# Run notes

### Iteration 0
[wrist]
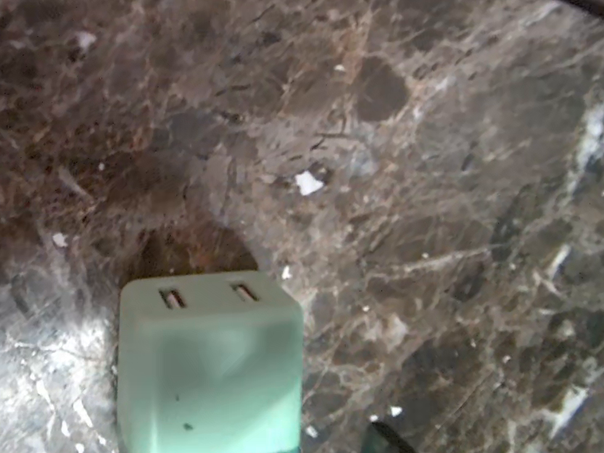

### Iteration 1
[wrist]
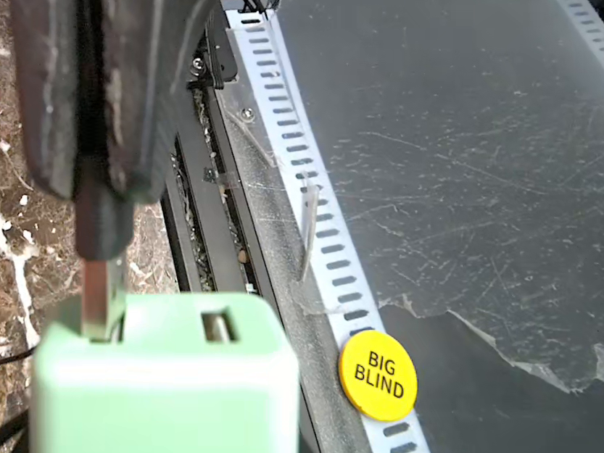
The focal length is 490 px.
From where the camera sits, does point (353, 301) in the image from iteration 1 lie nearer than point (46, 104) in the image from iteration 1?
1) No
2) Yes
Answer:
1
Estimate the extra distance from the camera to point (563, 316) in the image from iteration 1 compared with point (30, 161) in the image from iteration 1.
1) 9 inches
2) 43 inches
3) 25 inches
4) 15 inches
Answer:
4
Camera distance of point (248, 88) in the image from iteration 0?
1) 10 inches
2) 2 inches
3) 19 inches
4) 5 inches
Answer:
4
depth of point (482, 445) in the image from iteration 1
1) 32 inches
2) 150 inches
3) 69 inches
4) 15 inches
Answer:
4
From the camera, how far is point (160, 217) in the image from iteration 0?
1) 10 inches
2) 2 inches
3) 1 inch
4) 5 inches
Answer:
4
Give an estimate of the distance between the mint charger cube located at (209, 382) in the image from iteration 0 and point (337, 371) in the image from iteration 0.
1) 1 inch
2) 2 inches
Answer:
2
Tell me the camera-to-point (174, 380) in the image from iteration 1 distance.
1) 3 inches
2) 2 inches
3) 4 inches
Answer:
1
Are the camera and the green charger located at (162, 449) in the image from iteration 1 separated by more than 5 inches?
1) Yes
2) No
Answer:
2
